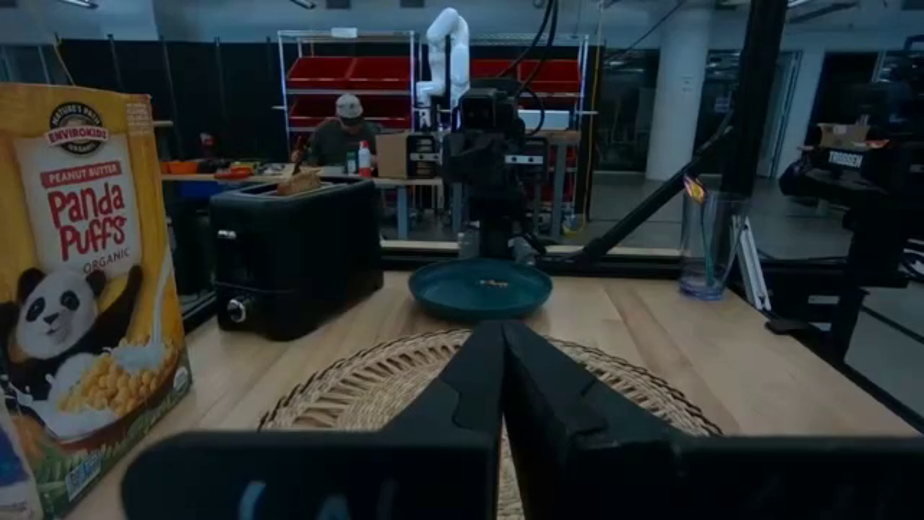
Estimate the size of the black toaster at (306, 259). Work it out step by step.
Real size ≈ 21.8 cm
Opposite edges: (215, 266), (379, 255)
Apparent size = √((379 - 215)² + (266 - 255)²) = 164 px
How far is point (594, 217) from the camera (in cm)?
429.1
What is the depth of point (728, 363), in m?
0.500
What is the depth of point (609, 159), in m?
5.167
